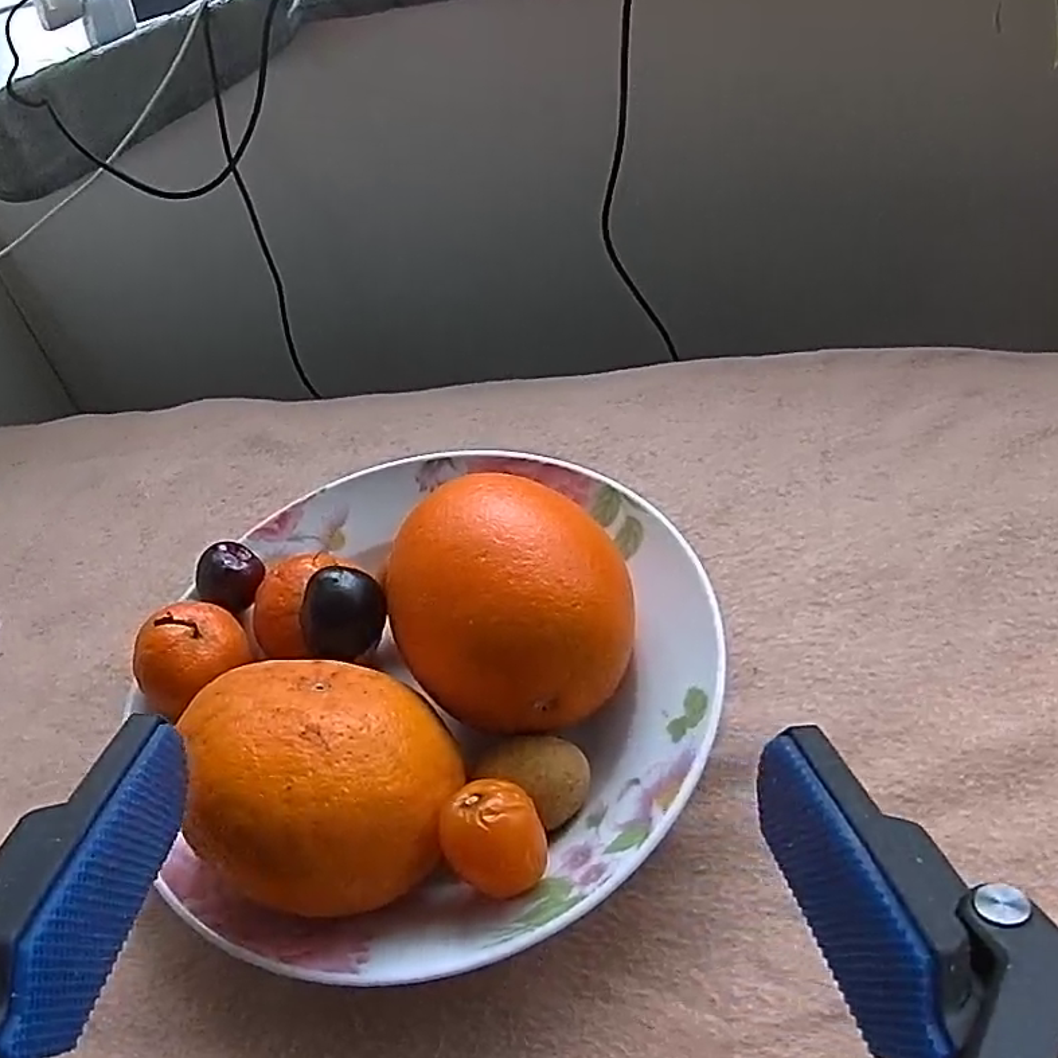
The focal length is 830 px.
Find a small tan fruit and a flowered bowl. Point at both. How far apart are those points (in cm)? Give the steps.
Small tan fruit: at (546, 766), depth ≈ 19.2 cm
Flowered bowl: at (651, 737), depth ≈ 20.0 cm
Offset in the image plane ≈ 2.8 cm
Depth offset = 20.0 - 19.2 = 0.8 cm
Distance = sqrt(offset in the image plane^2 + depth offset^2) = sqrt(2.8^2 + 0.8^2) = 2.9 cm
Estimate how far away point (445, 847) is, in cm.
17.4
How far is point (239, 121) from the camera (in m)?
0.448
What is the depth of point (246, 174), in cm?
47.0
